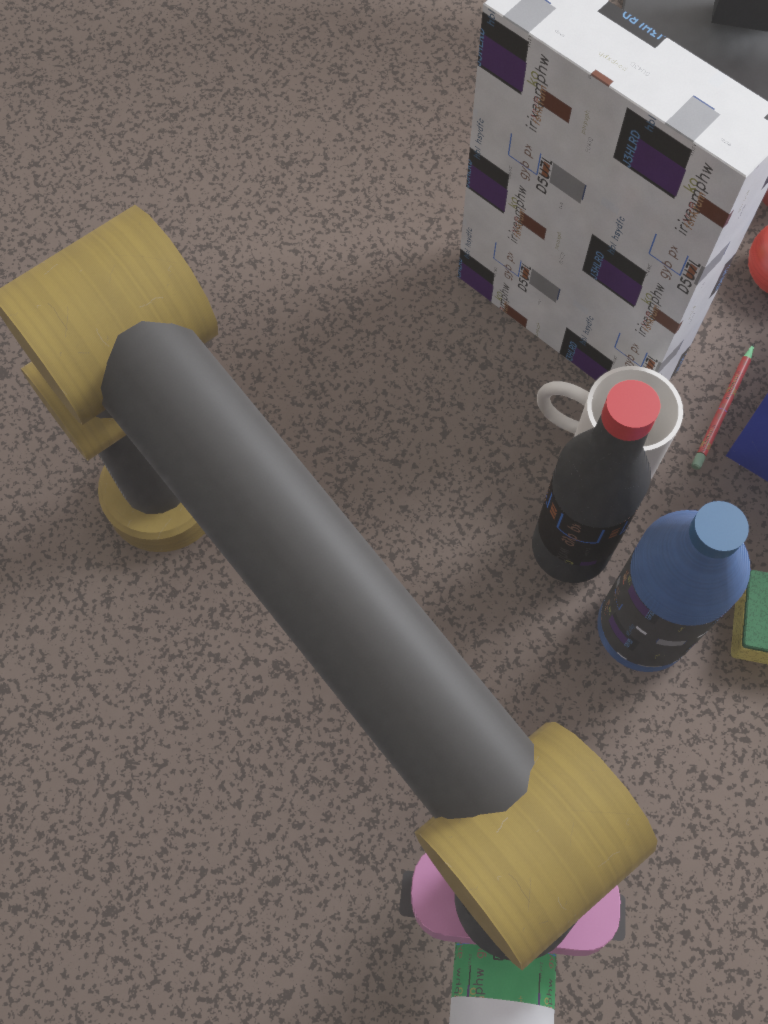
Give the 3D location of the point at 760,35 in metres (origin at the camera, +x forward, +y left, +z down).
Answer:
(0.997, -0.345, -0.437)

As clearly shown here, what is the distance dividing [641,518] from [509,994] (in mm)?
373

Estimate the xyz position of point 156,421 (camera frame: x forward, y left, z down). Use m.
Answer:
(0.451, 0.094, -0.037)

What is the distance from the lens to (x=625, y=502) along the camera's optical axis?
680 mm

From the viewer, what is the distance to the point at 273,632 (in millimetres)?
801

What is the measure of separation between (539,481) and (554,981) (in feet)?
1.210

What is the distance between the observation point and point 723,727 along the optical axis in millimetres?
772

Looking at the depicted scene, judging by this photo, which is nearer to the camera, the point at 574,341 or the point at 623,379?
the point at 623,379

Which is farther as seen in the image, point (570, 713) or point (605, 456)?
point (570, 713)

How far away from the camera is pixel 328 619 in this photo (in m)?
0.438

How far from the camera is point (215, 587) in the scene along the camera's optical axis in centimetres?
81.5

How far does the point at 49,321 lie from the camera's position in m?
0.443

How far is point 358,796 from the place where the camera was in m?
0.757

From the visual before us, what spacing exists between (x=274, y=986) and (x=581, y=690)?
11.40 inches

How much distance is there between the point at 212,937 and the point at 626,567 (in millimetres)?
367

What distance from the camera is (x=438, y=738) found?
1.413 feet

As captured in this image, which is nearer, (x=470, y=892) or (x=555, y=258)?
(x=470, y=892)
